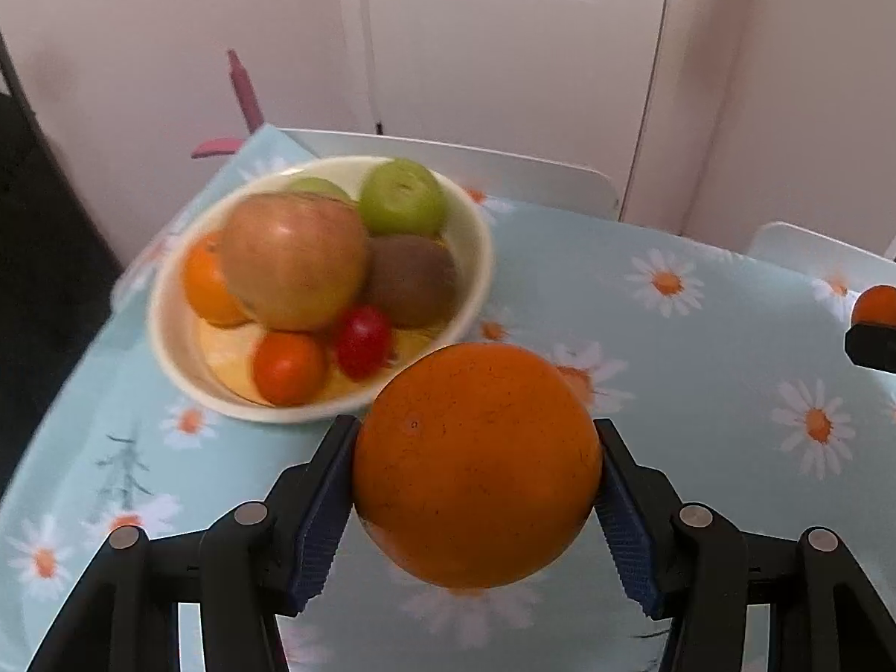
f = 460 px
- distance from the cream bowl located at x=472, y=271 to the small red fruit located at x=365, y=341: 0.067 m
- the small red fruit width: 0.026 m
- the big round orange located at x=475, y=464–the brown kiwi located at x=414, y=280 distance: 0.145 m
